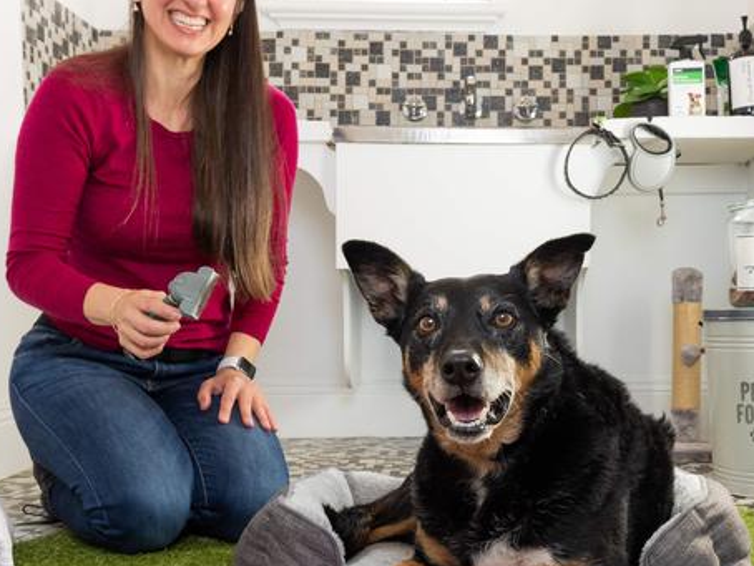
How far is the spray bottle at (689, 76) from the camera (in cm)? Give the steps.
Opposite edges: (687, 36), (687, 116)
Actual size ≈ 29.4 cm
Apparent size = 116 - 36 = 80 px
Focal length ≈ 950 px
Depth = focal length × actual size / apparent size = 950 × 29.4 / 80 = 349.1 cm
